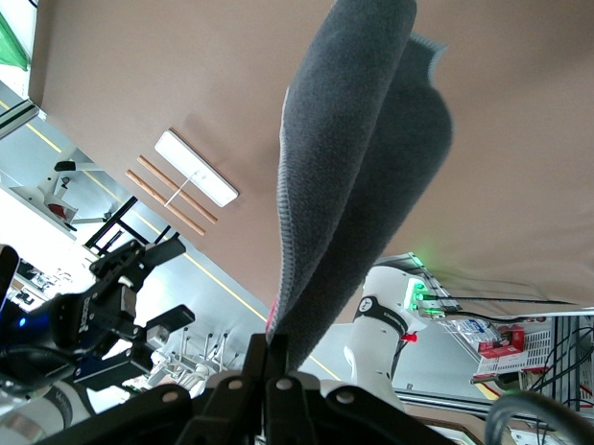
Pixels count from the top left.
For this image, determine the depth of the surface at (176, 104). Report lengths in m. 0.838
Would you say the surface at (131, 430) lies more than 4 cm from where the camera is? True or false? True.
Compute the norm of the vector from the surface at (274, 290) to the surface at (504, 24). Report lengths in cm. 108.7
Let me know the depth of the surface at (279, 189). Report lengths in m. 0.154
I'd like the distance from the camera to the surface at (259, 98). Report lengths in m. 0.718
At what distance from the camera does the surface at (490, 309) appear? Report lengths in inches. 35.2
